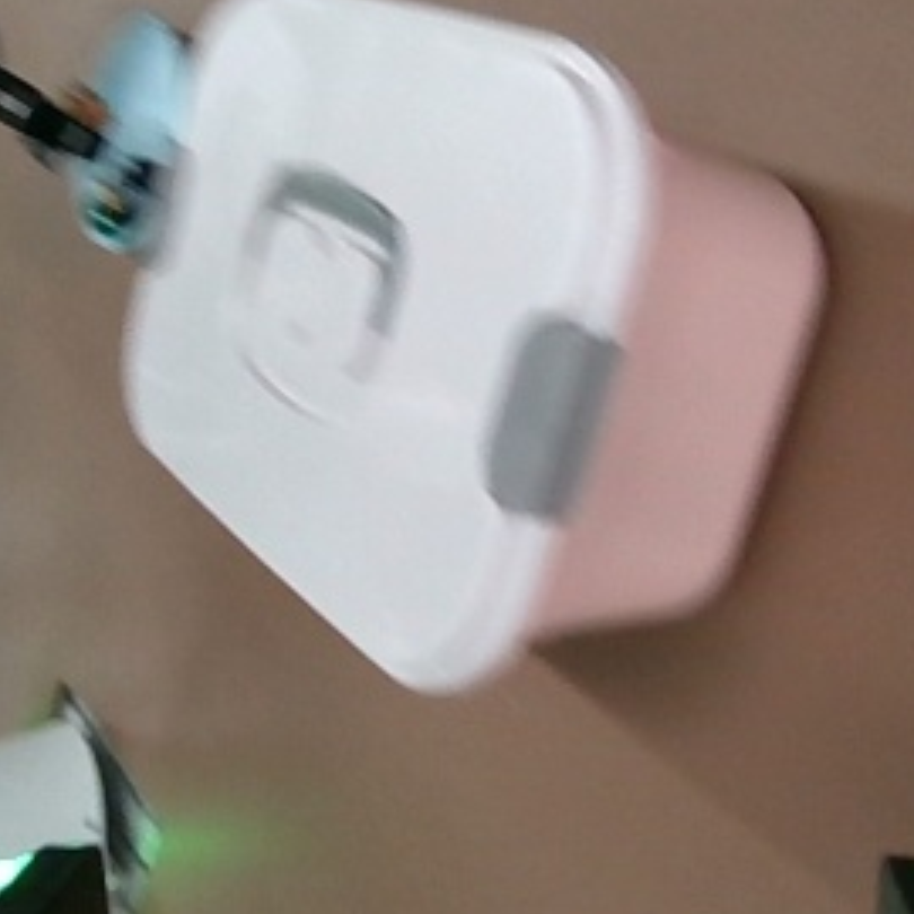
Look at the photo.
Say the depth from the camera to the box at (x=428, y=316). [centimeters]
47.5 cm
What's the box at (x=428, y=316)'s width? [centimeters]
23.3 cm
